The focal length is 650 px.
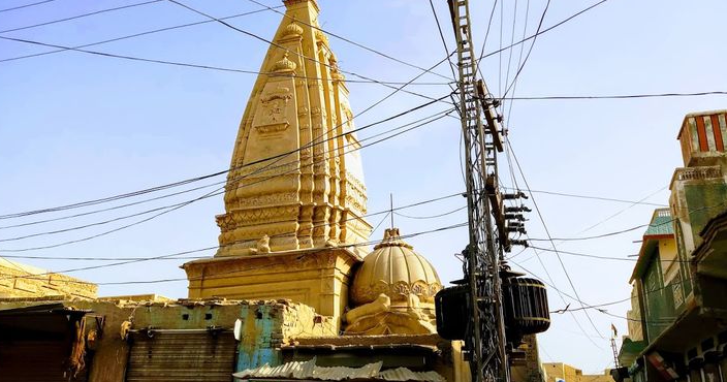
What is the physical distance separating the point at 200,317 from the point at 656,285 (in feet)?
44.4

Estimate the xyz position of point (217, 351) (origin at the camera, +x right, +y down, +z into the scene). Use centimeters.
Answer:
(-332, 365, 1487)

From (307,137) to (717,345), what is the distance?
15.2m

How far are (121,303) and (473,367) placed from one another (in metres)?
9.84

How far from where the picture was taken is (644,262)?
20965 millimetres

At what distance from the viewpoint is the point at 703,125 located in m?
15.5

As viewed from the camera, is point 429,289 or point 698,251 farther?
point 429,289

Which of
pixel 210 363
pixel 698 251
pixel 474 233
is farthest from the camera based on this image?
pixel 210 363

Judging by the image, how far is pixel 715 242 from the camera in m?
11.3

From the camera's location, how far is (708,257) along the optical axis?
1205 centimetres

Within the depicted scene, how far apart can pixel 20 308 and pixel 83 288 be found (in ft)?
34.7

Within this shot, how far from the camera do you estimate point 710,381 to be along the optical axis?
48.7 ft

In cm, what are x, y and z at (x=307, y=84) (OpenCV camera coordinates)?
(-220, -418, 2557)

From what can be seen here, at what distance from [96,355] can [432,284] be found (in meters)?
10.4

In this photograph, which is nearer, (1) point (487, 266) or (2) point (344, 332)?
(1) point (487, 266)

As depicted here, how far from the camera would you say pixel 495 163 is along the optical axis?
1141 centimetres

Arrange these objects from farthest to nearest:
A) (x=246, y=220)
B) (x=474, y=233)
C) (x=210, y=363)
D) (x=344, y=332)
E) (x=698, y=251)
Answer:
(x=246, y=220) > (x=344, y=332) > (x=210, y=363) > (x=698, y=251) > (x=474, y=233)

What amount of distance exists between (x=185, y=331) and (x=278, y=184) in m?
9.76

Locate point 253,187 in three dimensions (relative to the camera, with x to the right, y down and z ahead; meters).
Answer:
(-4.11, -0.14, 24.45)

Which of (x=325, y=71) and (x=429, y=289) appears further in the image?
(x=325, y=71)

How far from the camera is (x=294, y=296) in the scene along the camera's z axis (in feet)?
70.8

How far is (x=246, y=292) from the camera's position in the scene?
73.3ft

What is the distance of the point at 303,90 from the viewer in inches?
1007
